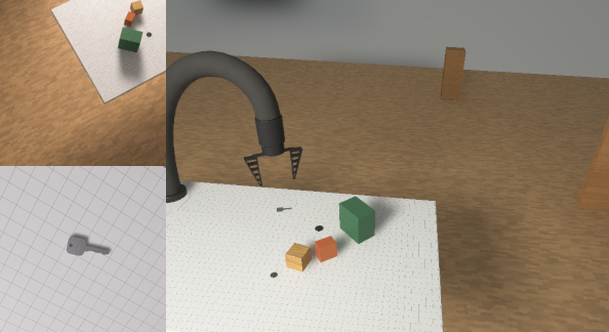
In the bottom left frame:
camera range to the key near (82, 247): 19.6 cm
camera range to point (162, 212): 19.4 cm
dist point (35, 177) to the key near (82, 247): 8.8 cm
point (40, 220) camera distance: 19.1 cm
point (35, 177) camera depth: 18.0 cm
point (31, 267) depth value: 20.3 cm
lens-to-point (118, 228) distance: 19.6 cm
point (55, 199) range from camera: 18.6 cm
